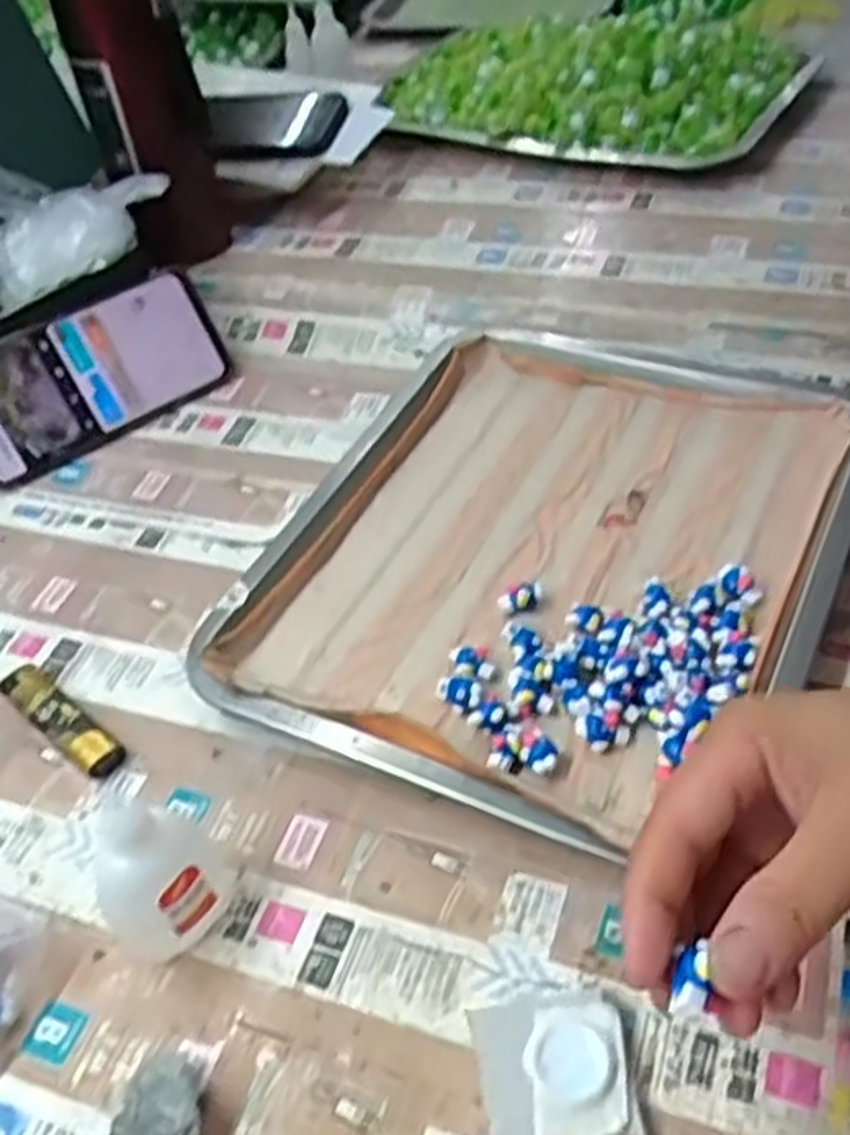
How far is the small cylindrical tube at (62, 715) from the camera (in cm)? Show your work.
Opposite edges: (11, 672), (115, 773)
True size ≈ 6.8 cm
Size in pixels = √((115 − 11)² + (773 − 672)²) = 145 px
Focal length ≈ 1010 px
Distance from the camera = focal length × true size / size in pixels = 1010 × 6.8 / 145 = 47.4 cm
